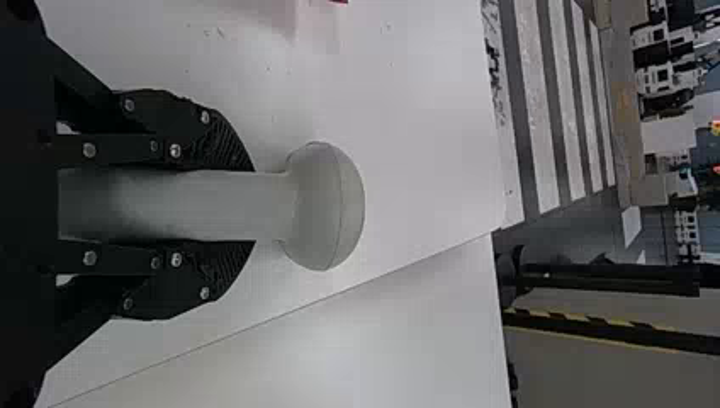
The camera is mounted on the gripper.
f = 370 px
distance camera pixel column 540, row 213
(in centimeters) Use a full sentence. Pixel column 540, row 213 is at a depth of 283.5 cm.
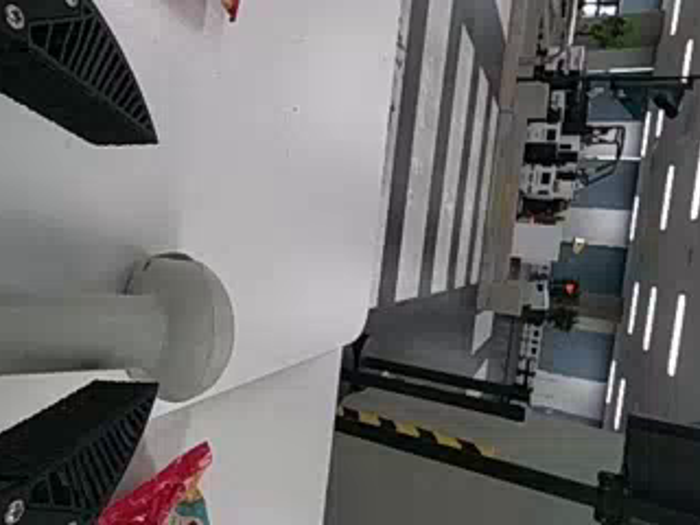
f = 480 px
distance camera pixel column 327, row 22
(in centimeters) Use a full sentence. Pixel column 327, row 22 is at a depth of 41.0 cm.
